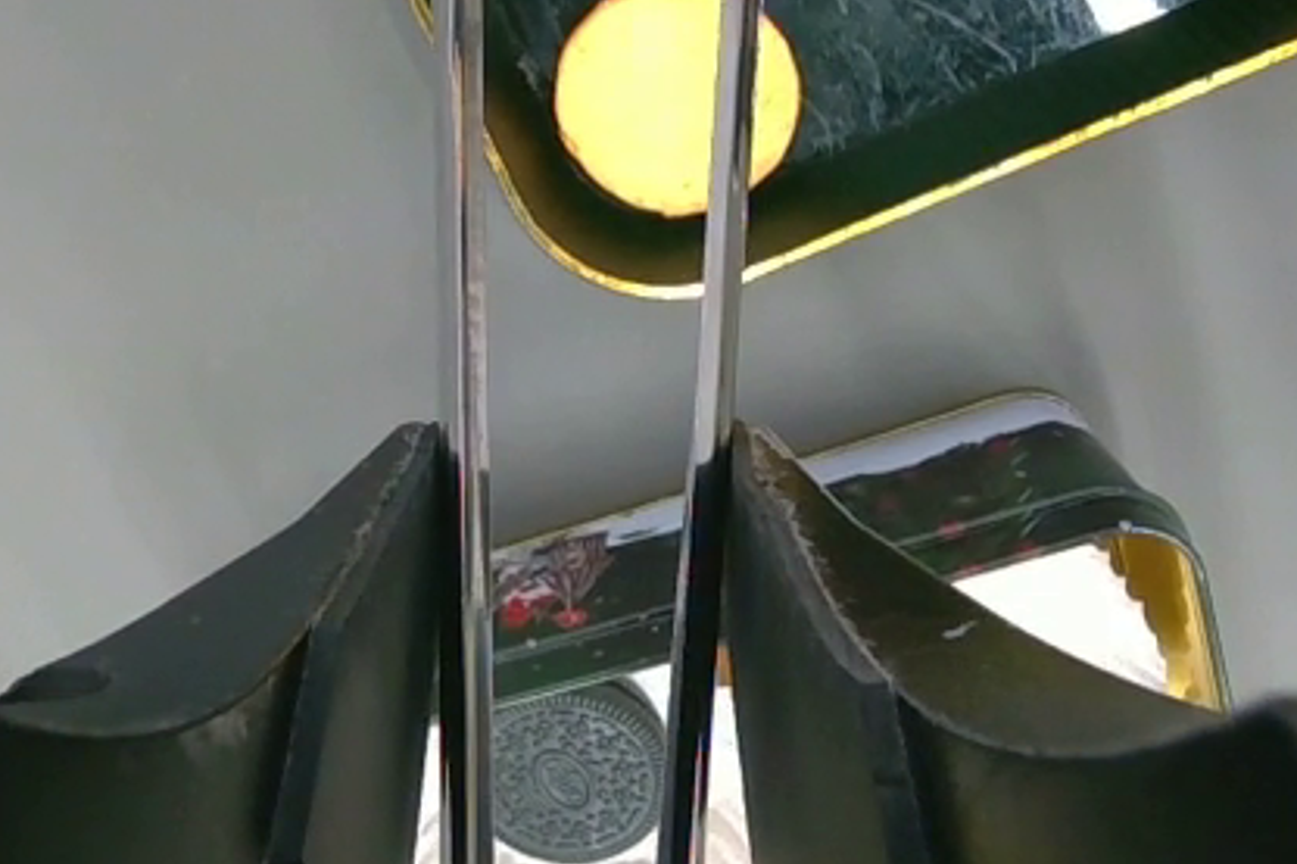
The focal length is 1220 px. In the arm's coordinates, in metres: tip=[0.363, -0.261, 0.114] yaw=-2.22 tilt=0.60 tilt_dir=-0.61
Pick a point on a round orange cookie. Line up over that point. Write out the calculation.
Round orange cookie: at (678, 98)
Going straight down, the gripper lands at: (595, 298)
Offset right in the image ≈ 0.015 m
Offset up in the image ≈ 0.035 m
Image right, in the arm's axes = (cos(yaw), sin(yaw)) = (cos(-2.22), sin(-2.22)) = (-0.605, -0.797)
Image up, in the arm's axes = (-sin(yaw), cos(yaw)) = (0.797, -0.605)
Move = offset right × image right + offset up × image up = 0.015 × (-0.605, -0.797) + 0.035 × (0.797, -0.605) = (0.019, -0.033) m
Target = tip + move = (0.363, -0.261) + (0.019, -0.033) = (0.382, -0.294) m
Length of the move = √(0.019² + (-0.033)²) = 0.038 m
Lined up before moving (within 0.02 m)? 0.038 ≥ 0.02, so no
